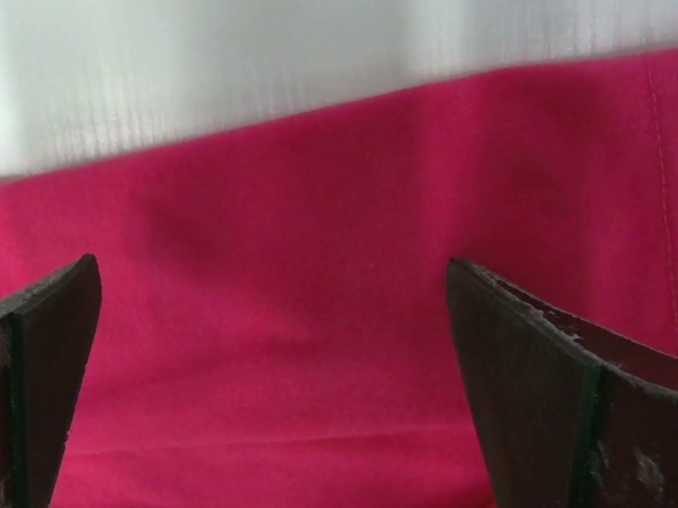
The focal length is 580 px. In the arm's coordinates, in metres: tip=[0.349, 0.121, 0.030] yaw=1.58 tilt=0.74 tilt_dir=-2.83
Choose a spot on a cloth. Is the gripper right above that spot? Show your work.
Cloth: at (583, 174)
Where the gripper would land: (280, 263)
Offset right in the picture ~ 0.073 m
Offset up in the picture ~ 0.028 m
Picture right, in the arm's axes = (cos(yaw), sin(yaw)) = (cos(1.58), sin(1.58)) = (-0.009, 1.000)
Picture up, in the arm's axes = (-sin(yaw), cos(yaw)) = (-1.000, -0.009)
Move = offset right * picture right + offset up * picture up = 0.073 * (-0.009, 1.000) + 0.028 * (-1.000, -0.009) = (-0.029, 0.073) m
Goal = tip + move = (0.349, 0.121) + (-0.029, 0.073) = (0.320, 0.194) m
Length of the move = sqrt((-0.029)**2 + 0.073**2) = 0.079 m
Lined up (within 0.02 m)? 0.079 >= 0.02, so no
